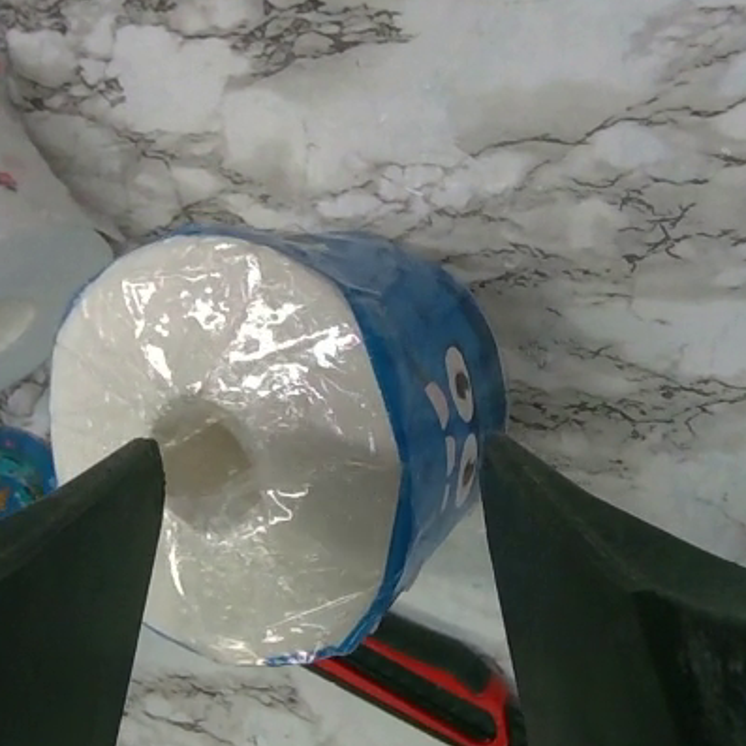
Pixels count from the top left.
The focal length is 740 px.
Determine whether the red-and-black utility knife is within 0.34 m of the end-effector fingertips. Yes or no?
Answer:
yes
